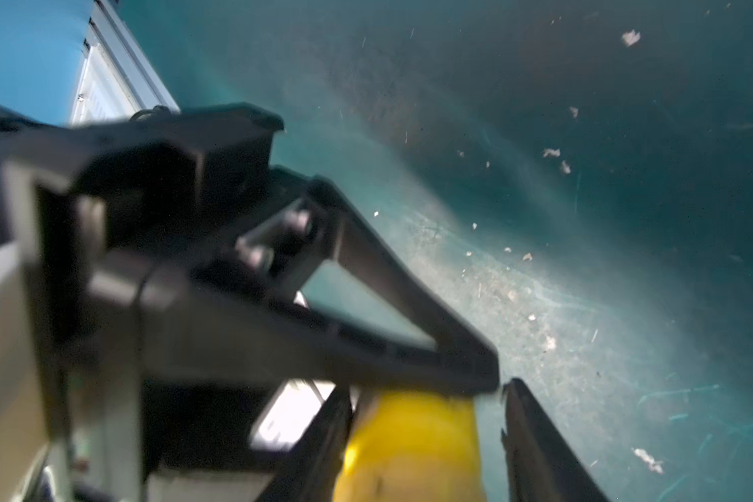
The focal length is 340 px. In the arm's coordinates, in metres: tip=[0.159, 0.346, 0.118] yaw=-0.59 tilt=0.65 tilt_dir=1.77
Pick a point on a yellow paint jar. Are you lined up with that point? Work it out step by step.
Yellow paint jar: pixel (409, 462)
Going straight down, the gripper lands at: (423, 406)
Offset right in the picture ≈ 0.008 m, after correcting for the viewing angle (in raw pixels, the point is left of the landing spot)
Offset up in the picture ≈ 0.001 m
Picture right, in the arm's axes = (cos(yaw), sin(yaw)) = (cos(-0.59), sin(-0.59)) = (0.831, -0.556)
Picture up, in the arm's axes = (-sin(yaw), cos(yaw)) = (0.556, 0.831)
Move = offset right * picture right + offset up * picture up = 0.008 * (0.831, -0.556) + 0.001 * (0.556, 0.831) = (0.007, -0.004) m
New position = tip + move = (0.159, 0.346) + (0.007, -0.004) = (0.166, 0.342) m
Distance to move = sqrt(0.007^2 + (-0.004)^2) = 0.008 m
Lined up (within 0.02 m)? 0.008 < 0.02, so yes
